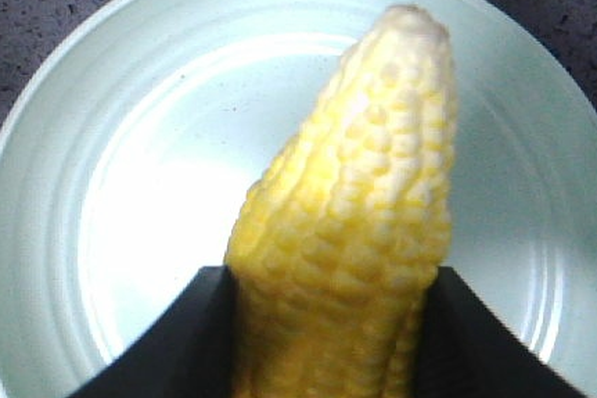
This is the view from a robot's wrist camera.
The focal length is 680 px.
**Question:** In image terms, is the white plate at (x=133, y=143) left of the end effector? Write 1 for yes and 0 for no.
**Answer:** 1

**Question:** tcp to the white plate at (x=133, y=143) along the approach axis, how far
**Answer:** 106 millimetres

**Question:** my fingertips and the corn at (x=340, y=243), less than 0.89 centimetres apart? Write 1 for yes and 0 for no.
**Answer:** 0

